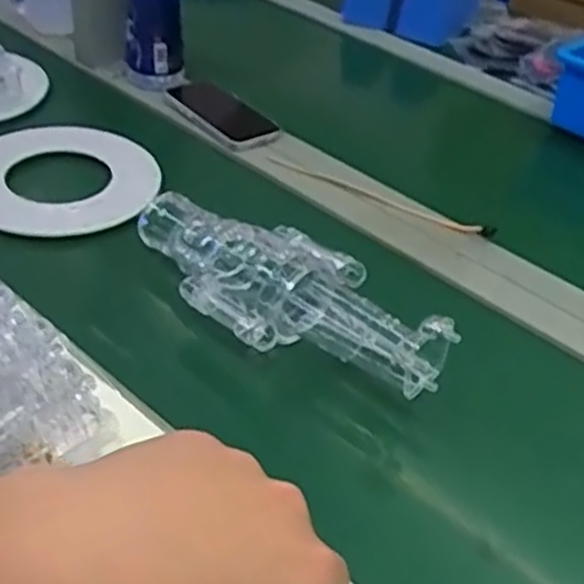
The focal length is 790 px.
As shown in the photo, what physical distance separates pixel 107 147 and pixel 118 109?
7.3cm

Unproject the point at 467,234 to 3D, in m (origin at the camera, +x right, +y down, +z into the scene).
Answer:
(0.172, -0.057, 0.772)

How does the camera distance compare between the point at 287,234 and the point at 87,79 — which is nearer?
the point at 287,234

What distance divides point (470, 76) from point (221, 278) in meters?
0.616

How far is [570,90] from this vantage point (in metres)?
0.939

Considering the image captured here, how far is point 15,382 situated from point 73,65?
27.02 inches

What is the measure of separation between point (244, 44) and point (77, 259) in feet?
1.897

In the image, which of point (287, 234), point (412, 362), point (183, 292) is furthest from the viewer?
point (287, 234)

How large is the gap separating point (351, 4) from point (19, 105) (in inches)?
20.83

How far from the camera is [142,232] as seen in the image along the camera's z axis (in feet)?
2.308

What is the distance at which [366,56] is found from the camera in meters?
1.234

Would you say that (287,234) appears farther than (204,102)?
No

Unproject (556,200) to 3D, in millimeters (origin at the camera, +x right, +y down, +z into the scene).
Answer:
(353, -123, 1050)

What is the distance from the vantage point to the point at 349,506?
0.664 meters

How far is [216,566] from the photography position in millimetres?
240

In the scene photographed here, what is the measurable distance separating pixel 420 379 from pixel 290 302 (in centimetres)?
12.1

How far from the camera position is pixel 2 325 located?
1.672 feet

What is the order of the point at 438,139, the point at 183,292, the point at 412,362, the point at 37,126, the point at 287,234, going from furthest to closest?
the point at 438,139 > the point at 37,126 > the point at 287,234 > the point at 183,292 > the point at 412,362

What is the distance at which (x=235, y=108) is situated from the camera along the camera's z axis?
3.195 feet

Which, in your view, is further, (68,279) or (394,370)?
(68,279)

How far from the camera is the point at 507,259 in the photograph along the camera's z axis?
0.747 metres

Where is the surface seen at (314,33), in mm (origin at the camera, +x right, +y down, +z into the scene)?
(34, -393, 1200)

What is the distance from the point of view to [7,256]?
2.345ft
